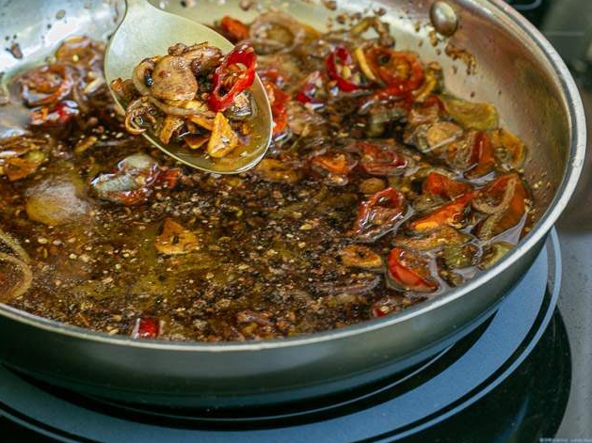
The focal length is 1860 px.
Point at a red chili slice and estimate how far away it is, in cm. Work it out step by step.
Location: (232, 77)
Edges: (213, 110), (249, 46)
Span in pixels = √((249 - 213)² + (110 - 46)²) = 73 px
Physical span ≈ 2.4 cm
Depth = focal length × physical span / span in pixels = 1860 × 2.4 / 73 = 61.2 cm
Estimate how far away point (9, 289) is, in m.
0.543
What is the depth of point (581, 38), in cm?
66.0
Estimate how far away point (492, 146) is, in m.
0.606
